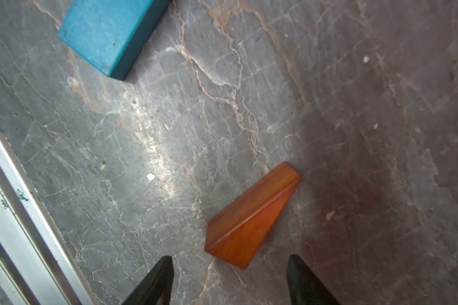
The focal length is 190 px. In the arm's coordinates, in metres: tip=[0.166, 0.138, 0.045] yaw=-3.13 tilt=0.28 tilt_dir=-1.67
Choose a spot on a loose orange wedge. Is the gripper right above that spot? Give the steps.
Loose orange wedge: at (252, 219)
Where the gripper would land: (228, 258)
Gap right in the image ≈ 0.012 m
Gap up in the image ≈ 0.022 m
Image right, in the arm's axes = (cos(yaw), sin(yaw)) = (cos(-3.13), sin(-3.13)) = (-1.000, -0.012)
Image up, in the arm's axes = (-sin(yaw), cos(yaw)) = (0.012, -1.000)
Move = gap right × image right + gap up × image up = 0.012 × (-1.000, -0.012) + 0.022 × (0.012, -1.000) = (-0.012, -0.022) m
Target = tip + move = (0.166, 0.138) + (-0.012, -0.022) = (0.154, 0.116) m
Length of the move = √((-0.012)² + (-0.022)²) = 0.025 m
Lined up (within 0.02 m)? 0.025 ≥ 0.02, so no
